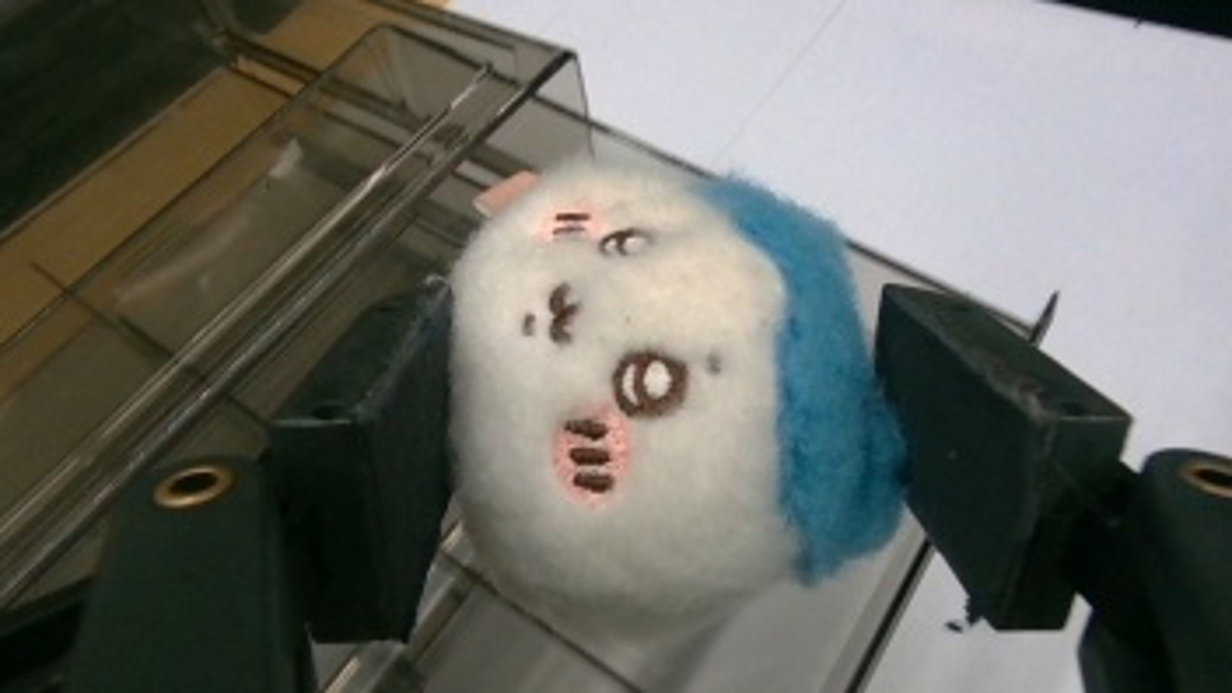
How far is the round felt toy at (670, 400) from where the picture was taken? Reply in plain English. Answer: Measured from the camera, the round felt toy at (670, 400) is 9.0 centimeters away.
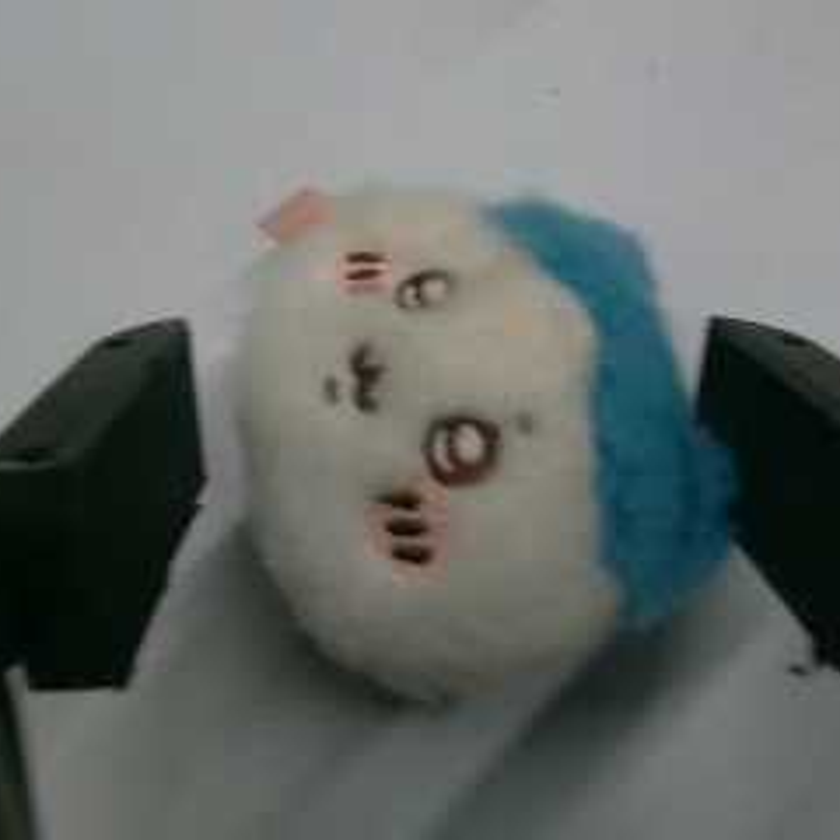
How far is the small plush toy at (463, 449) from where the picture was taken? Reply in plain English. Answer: Measured from the camera, the small plush toy at (463, 449) is 8.7 centimeters away.
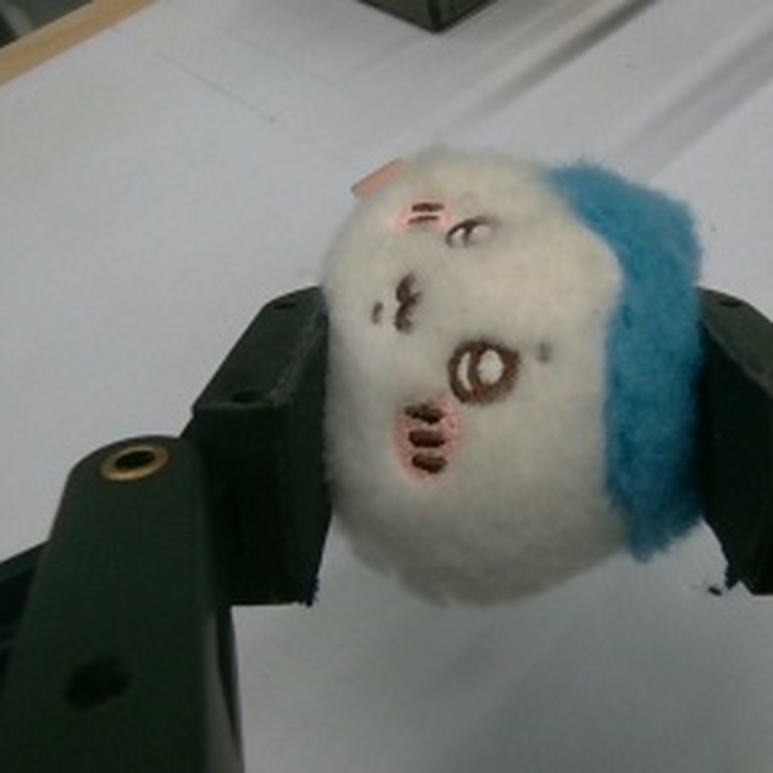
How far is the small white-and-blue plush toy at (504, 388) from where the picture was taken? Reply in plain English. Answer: Measured from the camera, the small white-and-blue plush toy at (504, 388) is 9.2 centimeters away.
